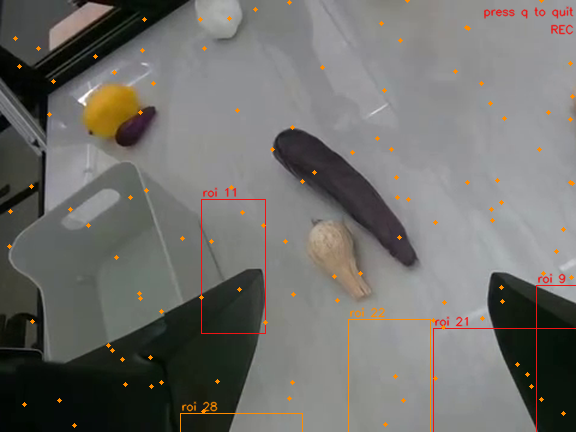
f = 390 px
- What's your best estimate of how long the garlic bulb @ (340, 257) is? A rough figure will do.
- ~6 cm
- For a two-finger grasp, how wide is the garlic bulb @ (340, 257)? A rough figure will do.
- ~3 cm
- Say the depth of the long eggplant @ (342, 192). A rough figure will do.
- ~31 cm
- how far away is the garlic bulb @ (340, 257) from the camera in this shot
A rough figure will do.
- ~29 cm
